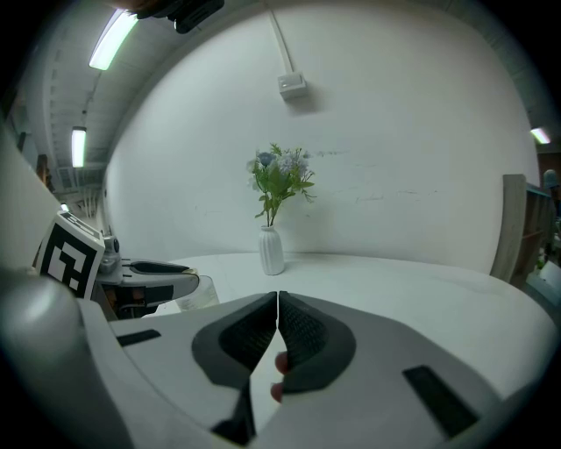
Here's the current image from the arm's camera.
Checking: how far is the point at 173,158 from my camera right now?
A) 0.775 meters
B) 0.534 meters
B)
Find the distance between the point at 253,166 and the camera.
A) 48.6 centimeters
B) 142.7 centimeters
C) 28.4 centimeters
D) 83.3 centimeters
C)
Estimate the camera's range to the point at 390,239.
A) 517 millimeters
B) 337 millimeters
B)
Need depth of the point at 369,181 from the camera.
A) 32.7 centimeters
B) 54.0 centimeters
A)
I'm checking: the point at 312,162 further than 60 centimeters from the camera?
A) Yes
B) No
B)
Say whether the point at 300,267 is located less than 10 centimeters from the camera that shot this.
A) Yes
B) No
B)
